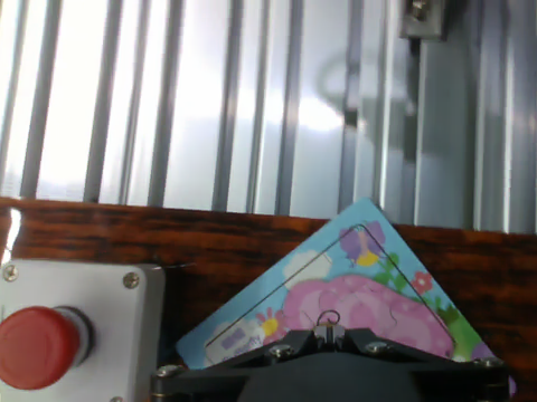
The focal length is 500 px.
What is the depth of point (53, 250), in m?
0.313
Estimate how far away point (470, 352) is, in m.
0.305
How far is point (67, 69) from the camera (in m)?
0.330
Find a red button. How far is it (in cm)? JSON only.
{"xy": [36, 338], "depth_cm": 21.3}
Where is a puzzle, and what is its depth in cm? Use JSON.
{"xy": [351, 280], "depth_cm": 30.9}
